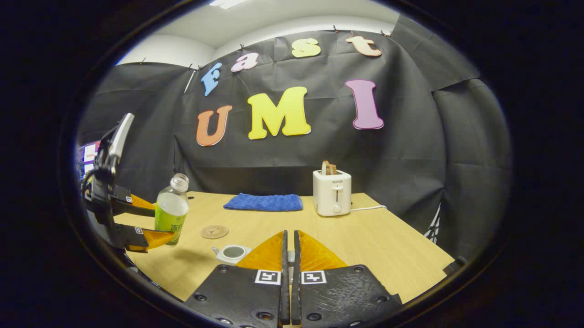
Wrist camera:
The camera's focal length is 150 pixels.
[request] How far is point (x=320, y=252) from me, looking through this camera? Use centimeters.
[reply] Close to 9.4 cm.
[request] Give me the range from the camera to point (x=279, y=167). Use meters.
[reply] 0.753 m, roughly.
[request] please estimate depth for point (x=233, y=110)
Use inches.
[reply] Around 32.4 in.
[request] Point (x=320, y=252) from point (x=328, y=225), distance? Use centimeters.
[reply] Around 37.2 cm, point to point.
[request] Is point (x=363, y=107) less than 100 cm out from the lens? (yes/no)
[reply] Yes.
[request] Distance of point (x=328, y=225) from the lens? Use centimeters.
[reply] Looks like 42.9 cm.
